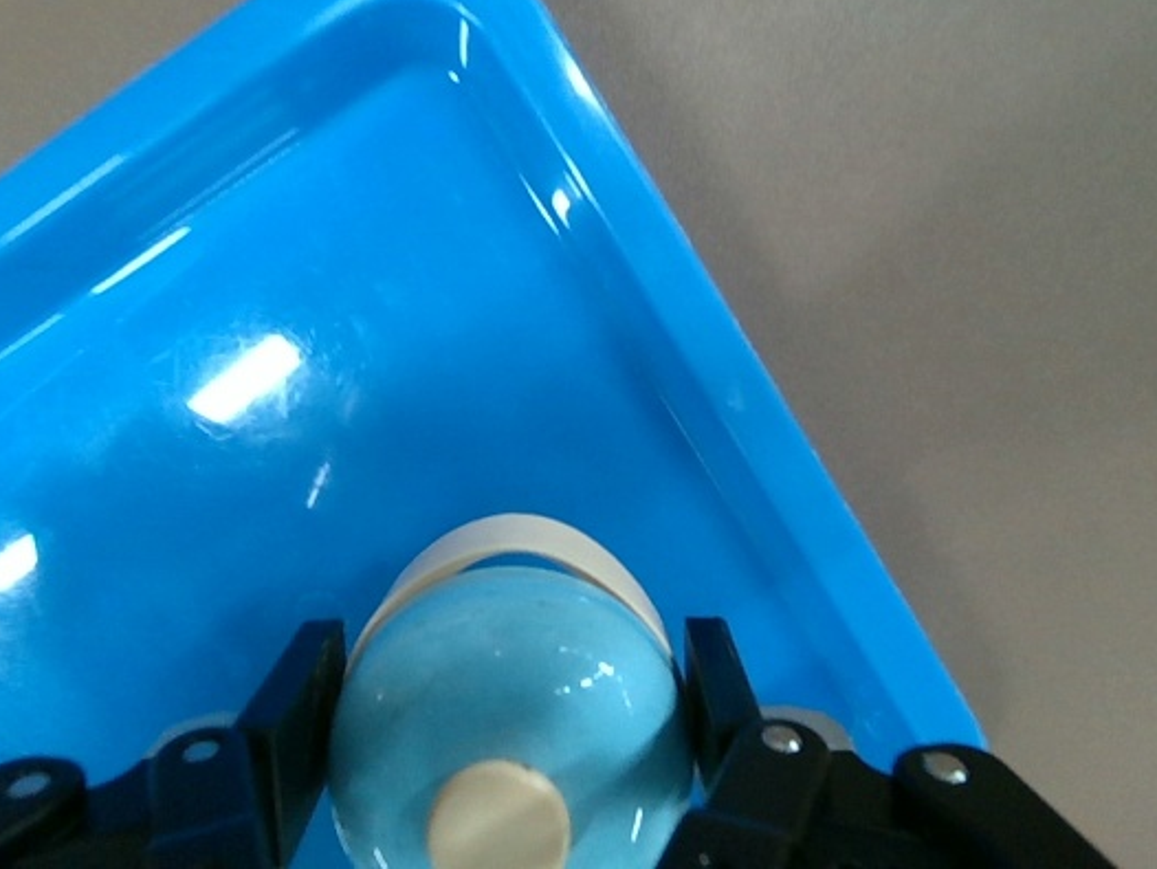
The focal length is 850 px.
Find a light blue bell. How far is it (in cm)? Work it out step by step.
Location: (520, 707)
Edges: (342, 691), (678, 691)
Size in pixels = 678 - 342 = 336 px
True size: about 5.1 cm
Depth = focal length * true size / size in pixels = 850 * 5.1 / 336 = 12.9 cm
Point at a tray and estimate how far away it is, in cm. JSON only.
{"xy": [190, 300], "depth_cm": 22.2}
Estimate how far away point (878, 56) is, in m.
0.21
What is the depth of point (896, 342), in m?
0.22
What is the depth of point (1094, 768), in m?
0.24
